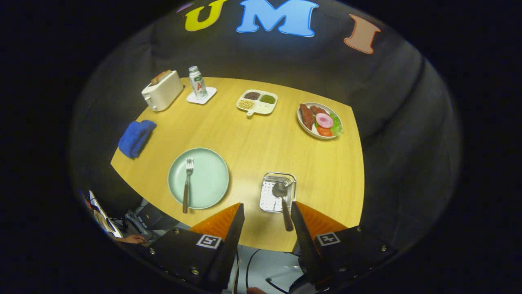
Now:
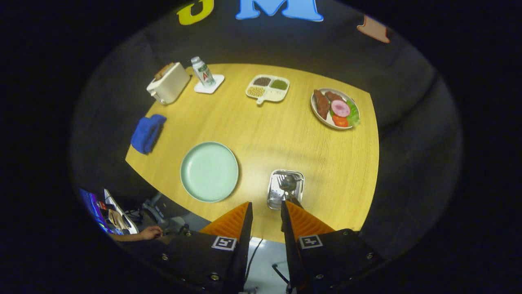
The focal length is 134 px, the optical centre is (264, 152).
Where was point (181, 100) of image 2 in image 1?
[173, 109]
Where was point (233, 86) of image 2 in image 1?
[224, 99]
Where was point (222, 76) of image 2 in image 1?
[214, 89]
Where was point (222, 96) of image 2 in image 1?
[213, 107]
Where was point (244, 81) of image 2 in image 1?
[235, 94]
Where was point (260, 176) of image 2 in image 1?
[250, 183]
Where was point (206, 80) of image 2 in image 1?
[200, 91]
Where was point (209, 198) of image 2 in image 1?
[197, 205]
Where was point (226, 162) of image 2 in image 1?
[216, 168]
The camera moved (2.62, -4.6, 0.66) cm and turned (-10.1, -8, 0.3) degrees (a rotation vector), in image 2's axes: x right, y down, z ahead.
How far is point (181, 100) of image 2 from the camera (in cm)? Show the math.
Same point in image 1: (173, 109)
Lens distortion: too large to triangulate
Depth by eye ≈ 52.6 cm
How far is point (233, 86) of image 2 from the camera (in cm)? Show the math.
Same point in image 1: (224, 99)
Lens distortion: too large to triangulate
Depth by eye ≈ 52.0 cm
